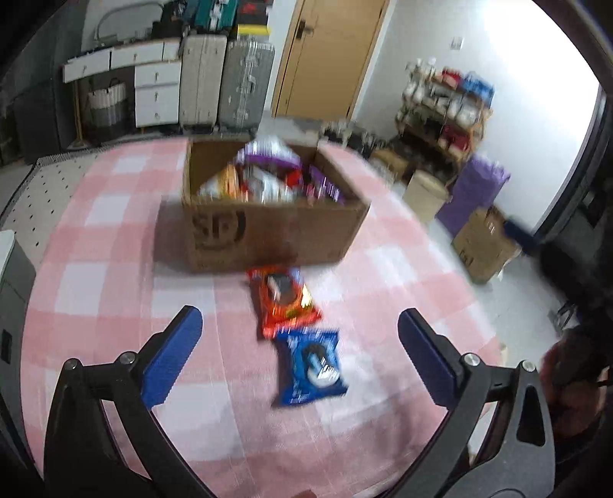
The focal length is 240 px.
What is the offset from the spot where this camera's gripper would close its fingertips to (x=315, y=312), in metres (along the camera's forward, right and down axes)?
(0.123, 0.018, 0.042)

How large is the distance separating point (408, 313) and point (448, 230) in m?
1.592

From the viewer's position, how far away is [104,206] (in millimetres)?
299

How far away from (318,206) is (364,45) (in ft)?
8.838

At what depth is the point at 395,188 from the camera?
1586 millimetres

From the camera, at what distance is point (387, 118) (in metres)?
2.070

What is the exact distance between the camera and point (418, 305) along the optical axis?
0.313m

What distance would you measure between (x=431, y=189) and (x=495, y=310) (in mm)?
844

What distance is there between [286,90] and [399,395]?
2468 millimetres

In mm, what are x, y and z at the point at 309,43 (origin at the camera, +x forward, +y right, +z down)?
(1664, 96, -1903)

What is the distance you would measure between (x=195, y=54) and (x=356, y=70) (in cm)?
174.4

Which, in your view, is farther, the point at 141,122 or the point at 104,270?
the point at 141,122

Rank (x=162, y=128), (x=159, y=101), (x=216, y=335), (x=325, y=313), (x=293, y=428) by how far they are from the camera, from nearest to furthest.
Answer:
(x=293, y=428) → (x=216, y=335) → (x=325, y=313) → (x=159, y=101) → (x=162, y=128)

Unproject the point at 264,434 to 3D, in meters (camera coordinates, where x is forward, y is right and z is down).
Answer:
(0.164, -0.032, 0.179)

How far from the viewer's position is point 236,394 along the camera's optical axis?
18.7cm

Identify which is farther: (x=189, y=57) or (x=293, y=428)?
(x=189, y=57)

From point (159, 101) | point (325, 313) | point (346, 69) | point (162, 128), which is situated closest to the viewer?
point (325, 313)

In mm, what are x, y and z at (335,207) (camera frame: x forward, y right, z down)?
(239, 37, -36)

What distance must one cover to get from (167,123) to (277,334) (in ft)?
5.882

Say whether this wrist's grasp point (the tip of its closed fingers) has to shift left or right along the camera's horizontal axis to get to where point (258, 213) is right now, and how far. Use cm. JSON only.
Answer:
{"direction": "left", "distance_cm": 3.7}

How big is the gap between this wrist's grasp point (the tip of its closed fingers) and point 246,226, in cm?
11.5

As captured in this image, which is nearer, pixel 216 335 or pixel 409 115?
pixel 216 335

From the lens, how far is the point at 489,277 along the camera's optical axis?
1.076 m

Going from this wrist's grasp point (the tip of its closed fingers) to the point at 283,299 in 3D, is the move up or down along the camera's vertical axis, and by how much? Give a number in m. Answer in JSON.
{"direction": "down", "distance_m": 0.027}

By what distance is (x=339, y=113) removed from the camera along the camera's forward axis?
2411mm

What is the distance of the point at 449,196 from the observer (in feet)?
3.613

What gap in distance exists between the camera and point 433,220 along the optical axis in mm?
1442
